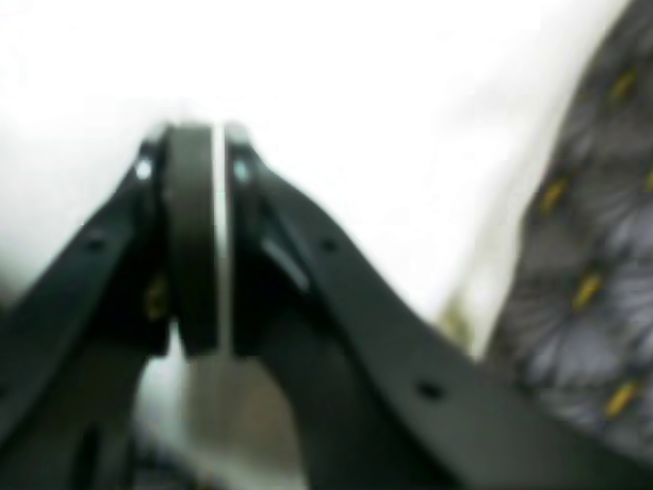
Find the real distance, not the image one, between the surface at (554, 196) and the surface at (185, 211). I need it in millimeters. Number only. 124
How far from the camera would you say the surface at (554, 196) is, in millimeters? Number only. 177
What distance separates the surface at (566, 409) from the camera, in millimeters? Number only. 166
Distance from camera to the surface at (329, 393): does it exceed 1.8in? Yes
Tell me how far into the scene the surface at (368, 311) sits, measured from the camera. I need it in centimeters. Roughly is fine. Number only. 7
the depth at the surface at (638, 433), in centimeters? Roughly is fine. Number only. 17
